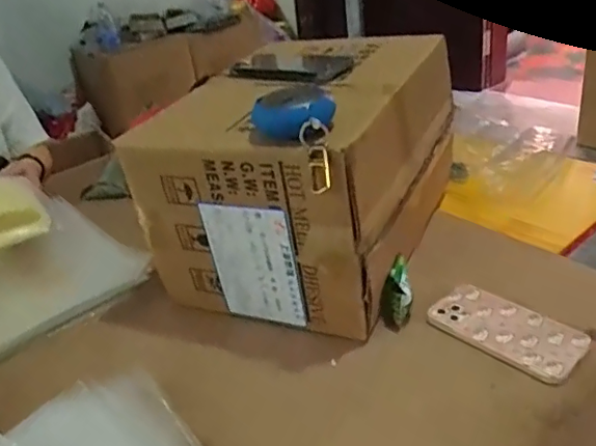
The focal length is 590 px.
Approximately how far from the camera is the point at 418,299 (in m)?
0.707

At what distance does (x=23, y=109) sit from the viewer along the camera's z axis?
1176mm

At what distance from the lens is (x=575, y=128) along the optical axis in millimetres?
2255

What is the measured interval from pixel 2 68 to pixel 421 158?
2.866ft

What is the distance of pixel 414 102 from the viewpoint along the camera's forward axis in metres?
0.697

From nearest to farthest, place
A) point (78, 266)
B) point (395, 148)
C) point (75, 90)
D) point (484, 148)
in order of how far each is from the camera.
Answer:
point (395, 148) < point (78, 266) < point (484, 148) < point (75, 90)

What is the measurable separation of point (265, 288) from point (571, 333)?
0.328 meters

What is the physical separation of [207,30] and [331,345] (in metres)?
1.927

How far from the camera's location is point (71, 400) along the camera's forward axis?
1.875 feet

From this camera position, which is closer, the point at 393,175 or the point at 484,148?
the point at 393,175

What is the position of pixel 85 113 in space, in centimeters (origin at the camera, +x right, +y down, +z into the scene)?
(-82.3, -42.5, 228.1)

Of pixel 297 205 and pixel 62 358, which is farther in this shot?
pixel 62 358

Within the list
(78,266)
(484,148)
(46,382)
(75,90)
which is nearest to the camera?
(46,382)

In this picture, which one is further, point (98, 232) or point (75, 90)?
point (75, 90)

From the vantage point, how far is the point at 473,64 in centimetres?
262.3

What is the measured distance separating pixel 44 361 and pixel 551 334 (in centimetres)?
60.4

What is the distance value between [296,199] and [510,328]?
271 millimetres

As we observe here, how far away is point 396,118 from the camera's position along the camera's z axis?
640mm

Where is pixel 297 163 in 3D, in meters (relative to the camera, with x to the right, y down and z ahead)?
(0.000, -0.057, 0.562)

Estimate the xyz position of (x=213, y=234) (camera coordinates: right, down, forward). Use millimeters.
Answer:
(-95, 13, 658)

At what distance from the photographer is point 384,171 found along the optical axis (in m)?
0.621

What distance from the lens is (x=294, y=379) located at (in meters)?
0.634

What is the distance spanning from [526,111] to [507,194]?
175.2 centimetres
